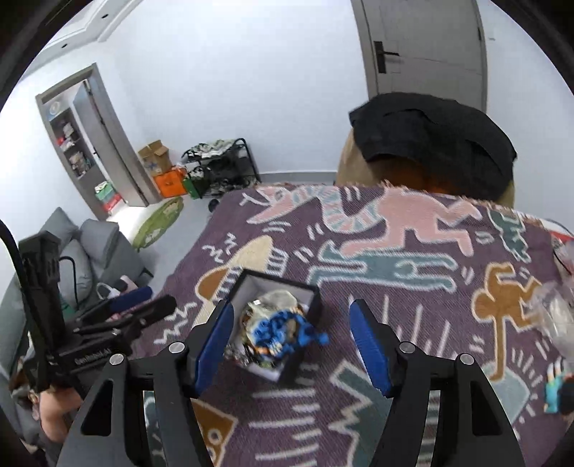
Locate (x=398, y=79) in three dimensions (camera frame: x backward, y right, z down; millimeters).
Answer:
(-994, 693, -1079)

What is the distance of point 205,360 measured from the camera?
76 mm

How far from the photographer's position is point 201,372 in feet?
0.229

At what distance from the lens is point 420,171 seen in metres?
0.489

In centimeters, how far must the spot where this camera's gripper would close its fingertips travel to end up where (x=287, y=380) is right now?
13.0

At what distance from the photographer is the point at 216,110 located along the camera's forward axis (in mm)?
1532

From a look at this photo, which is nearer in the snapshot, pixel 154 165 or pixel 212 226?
pixel 212 226

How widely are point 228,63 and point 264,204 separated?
5.025 ft

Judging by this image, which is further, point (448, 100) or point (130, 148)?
point (130, 148)

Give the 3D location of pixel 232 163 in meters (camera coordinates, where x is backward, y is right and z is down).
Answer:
(-1.720, -0.485, -0.699)

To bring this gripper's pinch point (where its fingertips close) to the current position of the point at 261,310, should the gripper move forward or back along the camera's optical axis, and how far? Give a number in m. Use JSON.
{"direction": "forward", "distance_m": 0.130}

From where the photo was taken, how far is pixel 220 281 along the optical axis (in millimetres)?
353

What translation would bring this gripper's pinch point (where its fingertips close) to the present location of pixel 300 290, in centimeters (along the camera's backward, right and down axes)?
(-13.2, 1.0, 1.5)

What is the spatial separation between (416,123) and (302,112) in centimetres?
122.0

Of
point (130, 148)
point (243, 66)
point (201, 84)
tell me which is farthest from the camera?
point (130, 148)

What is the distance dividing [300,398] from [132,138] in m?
2.918

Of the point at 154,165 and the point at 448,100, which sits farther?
the point at 154,165

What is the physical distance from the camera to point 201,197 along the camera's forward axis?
6.902 ft

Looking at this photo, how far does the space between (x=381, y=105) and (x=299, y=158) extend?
4.355 feet

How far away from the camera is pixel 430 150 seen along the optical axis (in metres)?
0.439

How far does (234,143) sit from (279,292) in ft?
5.386

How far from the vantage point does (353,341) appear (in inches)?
9.60

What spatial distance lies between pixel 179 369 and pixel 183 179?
2.473 m

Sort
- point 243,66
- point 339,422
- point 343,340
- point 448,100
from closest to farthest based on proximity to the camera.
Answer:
point 339,422
point 343,340
point 448,100
point 243,66

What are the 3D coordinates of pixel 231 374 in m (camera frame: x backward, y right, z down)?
(-0.243, -0.075, 0.163)

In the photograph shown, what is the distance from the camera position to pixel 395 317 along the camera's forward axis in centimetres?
24.9

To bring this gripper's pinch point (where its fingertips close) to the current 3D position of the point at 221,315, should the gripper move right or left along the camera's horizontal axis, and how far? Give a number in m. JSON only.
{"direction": "left", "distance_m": 0.035}
